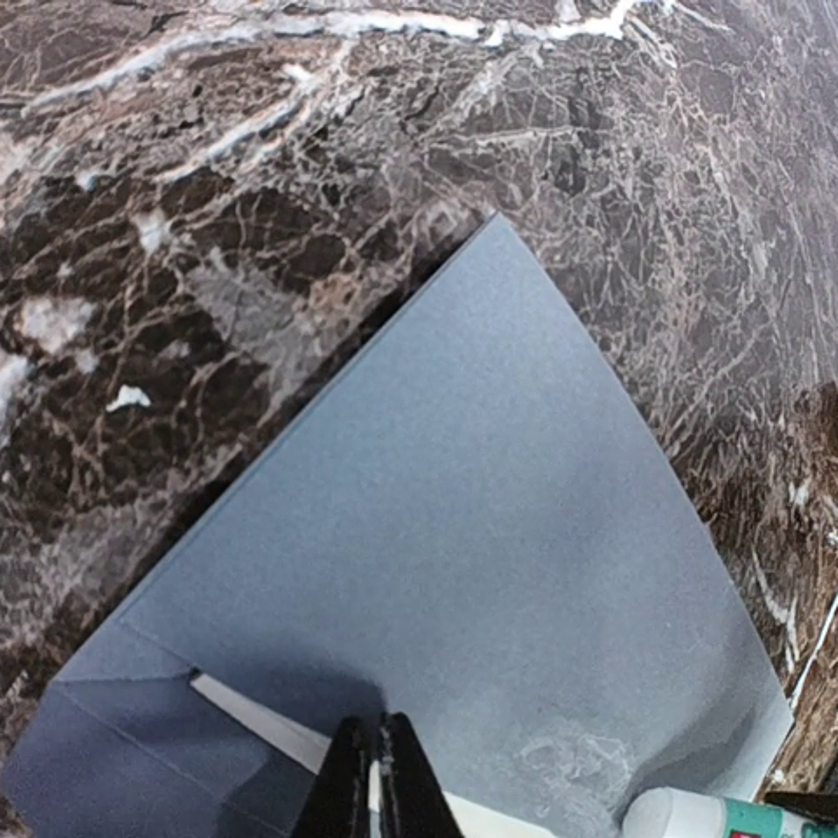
The TCP must translate sideways to align with the green-and-white glue stick, by 0.075 m to the right.
The TCP must translate sideways to align with the envelope, by 0.016 m to the right.
From the wrist cam's viewpoint, getting the tool on the green-and-white glue stick means going down.
As far as I can tell, the green-and-white glue stick is 0.116 m from the camera.
The gripper's remaining advance to be level with the envelope is 0.023 m.
